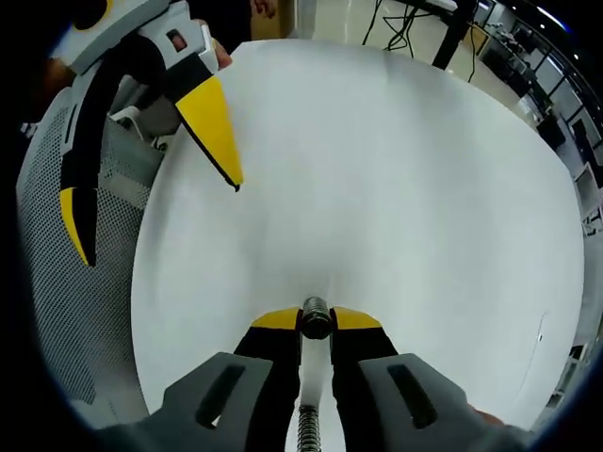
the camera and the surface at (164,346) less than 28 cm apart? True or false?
true
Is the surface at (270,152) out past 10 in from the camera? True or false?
false
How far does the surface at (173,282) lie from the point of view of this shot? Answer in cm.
Close to 13.4 cm.
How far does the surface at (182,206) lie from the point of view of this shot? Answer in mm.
Maybe 152 mm.
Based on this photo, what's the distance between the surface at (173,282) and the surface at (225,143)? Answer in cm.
About 13.3 cm, straight-line.
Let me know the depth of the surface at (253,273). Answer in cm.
Approximately 13.8 cm.
